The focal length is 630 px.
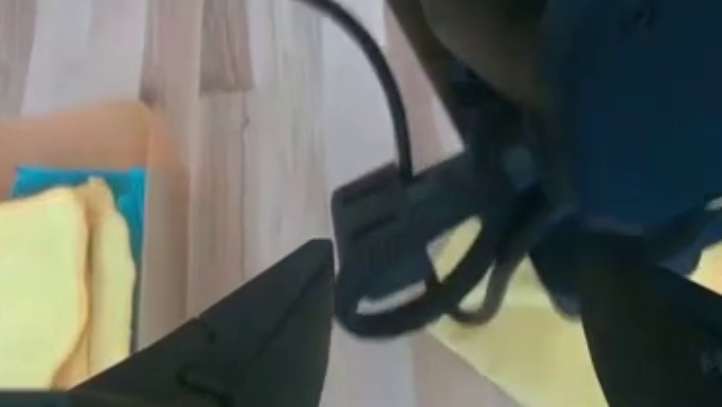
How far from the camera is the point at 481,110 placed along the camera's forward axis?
0.188 m

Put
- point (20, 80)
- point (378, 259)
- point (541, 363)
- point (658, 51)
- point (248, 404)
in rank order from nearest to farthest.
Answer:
point (248, 404), point (658, 51), point (378, 259), point (541, 363), point (20, 80)

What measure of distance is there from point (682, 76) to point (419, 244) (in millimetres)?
138

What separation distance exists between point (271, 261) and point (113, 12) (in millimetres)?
233

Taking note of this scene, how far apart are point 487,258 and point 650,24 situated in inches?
4.28

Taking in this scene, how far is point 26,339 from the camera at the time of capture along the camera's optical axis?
1.173 ft

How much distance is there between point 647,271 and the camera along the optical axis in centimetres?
8.9

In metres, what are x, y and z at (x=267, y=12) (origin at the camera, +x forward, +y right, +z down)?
(0.449, -0.067, -0.137)

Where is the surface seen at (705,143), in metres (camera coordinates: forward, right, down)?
(0.114, 0.064, -0.011)

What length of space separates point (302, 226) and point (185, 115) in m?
0.117

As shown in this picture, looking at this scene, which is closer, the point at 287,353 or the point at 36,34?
the point at 287,353

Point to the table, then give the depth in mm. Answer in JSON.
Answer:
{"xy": [450, 365], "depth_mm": 357}

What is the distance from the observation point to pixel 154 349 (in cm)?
6.9

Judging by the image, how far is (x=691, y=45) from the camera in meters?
0.101

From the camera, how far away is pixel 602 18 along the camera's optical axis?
94mm

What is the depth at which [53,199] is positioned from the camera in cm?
38.3

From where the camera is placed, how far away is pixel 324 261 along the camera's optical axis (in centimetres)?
9.6

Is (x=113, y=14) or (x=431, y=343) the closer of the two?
(x=431, y=343)
